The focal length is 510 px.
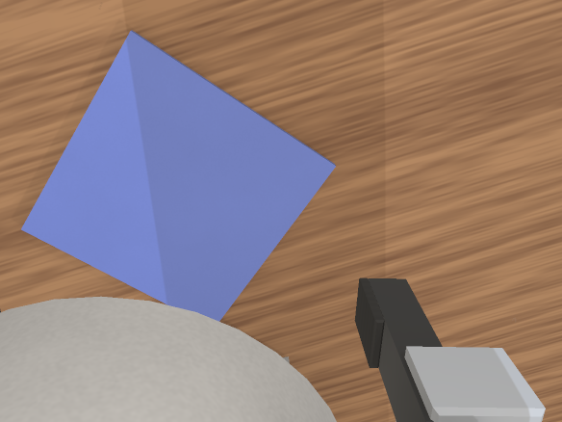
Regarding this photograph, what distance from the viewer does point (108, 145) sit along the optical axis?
206mm

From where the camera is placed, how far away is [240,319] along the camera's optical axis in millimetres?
249

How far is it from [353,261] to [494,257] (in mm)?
68

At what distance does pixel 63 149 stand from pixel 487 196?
0.613ft

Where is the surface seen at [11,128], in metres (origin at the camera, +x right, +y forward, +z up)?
(-0.110, 0.203, 0.033)

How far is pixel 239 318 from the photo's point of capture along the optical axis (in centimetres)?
24.9

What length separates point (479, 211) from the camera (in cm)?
23.7

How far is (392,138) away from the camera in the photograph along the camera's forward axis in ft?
0.720

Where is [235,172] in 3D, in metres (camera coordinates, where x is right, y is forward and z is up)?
(-0.020, 0.216, 0.016)

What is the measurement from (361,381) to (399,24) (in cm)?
17.7

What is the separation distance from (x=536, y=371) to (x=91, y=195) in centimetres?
24.4

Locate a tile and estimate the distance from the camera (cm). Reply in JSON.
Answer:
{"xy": [174, 184], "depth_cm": 21.6}

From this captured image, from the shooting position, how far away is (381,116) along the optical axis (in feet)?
0.706

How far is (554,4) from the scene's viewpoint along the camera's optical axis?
8.02 inches

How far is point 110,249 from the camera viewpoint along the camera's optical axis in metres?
0.225
